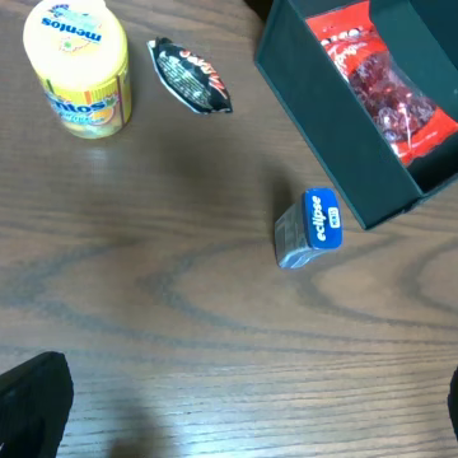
- How wide must the gripper open to fit around the black snack packet, in millimeters? Tell me briefly.
- About 35mm across.
- If you measured the black snack packet with a tape, what would you get along its longest side, in millimeters? Tell me briefly.
- Estimated 83mm.
- Depth reading at the black snack packet, in millimeters? Tell me briefly.
- Its depth is about 329mm.
